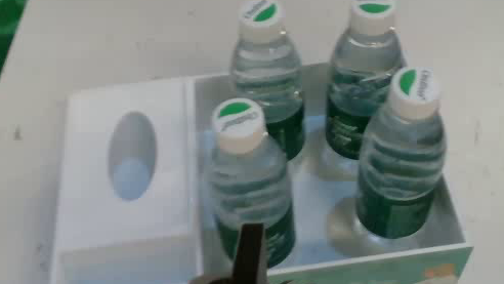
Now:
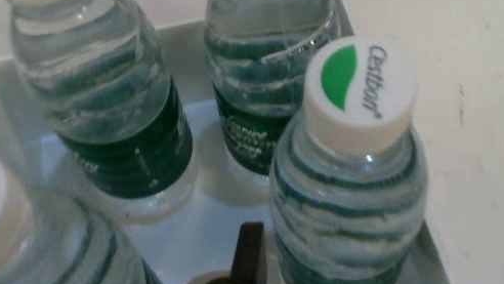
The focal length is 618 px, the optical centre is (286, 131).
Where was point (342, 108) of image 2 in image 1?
[408, 94]
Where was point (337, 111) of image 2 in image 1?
[405, 95]
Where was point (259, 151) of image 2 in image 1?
[349, 139]
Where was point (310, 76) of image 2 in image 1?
[394, 81]
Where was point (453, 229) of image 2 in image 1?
[465, 206]
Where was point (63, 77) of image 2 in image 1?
[258, 81]
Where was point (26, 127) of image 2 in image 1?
[203, 121]
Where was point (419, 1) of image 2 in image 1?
[454, 65]
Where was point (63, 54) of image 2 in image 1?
[261, 70]
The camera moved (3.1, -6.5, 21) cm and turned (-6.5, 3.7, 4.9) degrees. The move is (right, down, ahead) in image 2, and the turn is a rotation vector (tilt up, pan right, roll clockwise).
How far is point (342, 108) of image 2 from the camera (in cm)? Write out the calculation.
In image 1: (408, 94)
Lens distortion: small
Without the rotation = (408, 94) rotated by (6.5, -3.7, -4.9) degrees = (362, 15)
Disparity in y = 15 - 108 = -93 px
Pixels from centre = 15 - 131 = -116 px
Depth = (focal length * move down - pixels from centre * move ahead) / disparity = (618 * (-6.5) - (-116) * 21) / (-93) = (-4017 - (-2436)) / (-93) = -1581 / (-93) = 17.0 cm
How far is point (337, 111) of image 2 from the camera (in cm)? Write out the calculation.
In image 1: (405, 95)
Lens distortion: small
Without the rotation = (405, 95) rotated by (6.5, -3.7, -4.9) degrees = (359, 16)
Disparity in y = 16 - 111 = -95 px
Pixels from centre = 16 - 131 = -115 px
Depth = (focal length * move down - pixels from centre * move ahead) / disparity = (618 * (-6.5) - (-115) * 21) / (-95) = (-4017 - (-2415)) / (-95) = -1602 / (-95) = 16.9 cm
